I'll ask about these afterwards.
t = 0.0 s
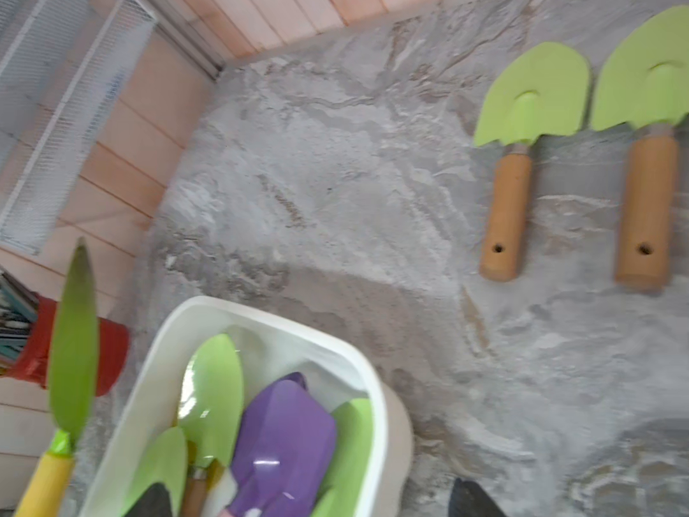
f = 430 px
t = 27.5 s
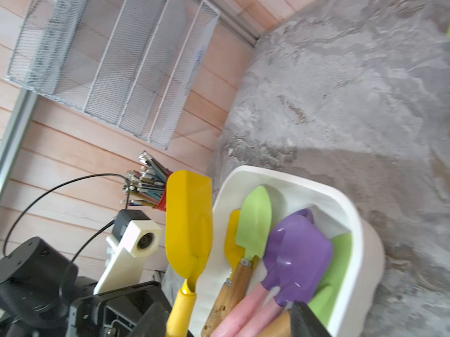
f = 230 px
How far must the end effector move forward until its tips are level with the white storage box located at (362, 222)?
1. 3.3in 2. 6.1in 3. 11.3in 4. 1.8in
1
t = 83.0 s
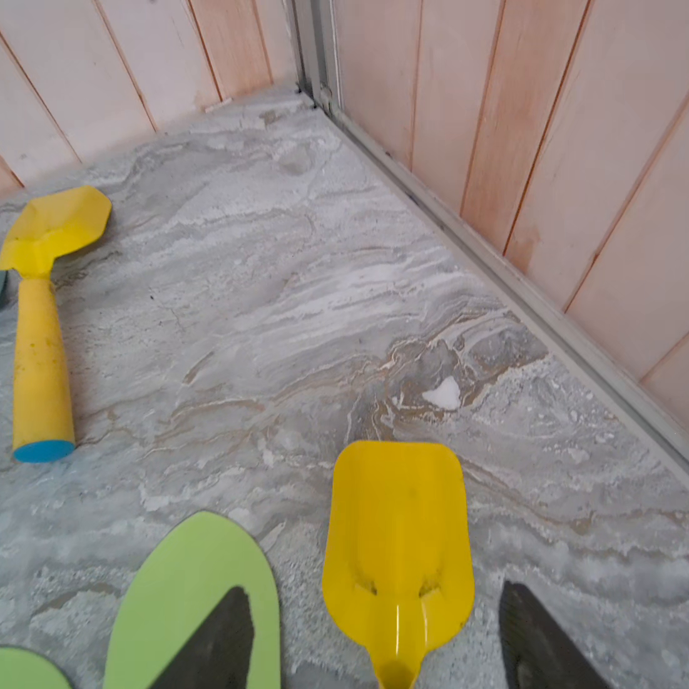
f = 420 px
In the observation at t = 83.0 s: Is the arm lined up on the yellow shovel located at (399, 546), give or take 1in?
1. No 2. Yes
1
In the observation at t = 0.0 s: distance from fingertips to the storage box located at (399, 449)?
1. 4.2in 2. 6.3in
2
